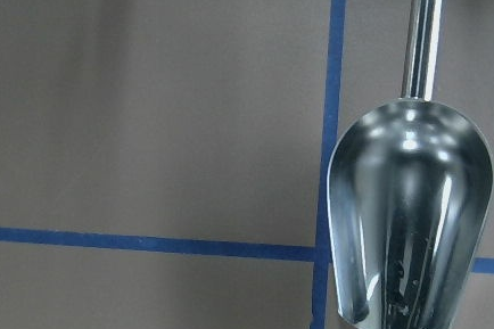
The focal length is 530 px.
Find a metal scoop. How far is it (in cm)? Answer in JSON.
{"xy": [411, 174], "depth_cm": 31.4}
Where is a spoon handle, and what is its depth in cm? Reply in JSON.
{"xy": [423, 26], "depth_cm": 30.4}
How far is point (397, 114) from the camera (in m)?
0.308
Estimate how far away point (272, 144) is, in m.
0.364
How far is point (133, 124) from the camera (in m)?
0.375
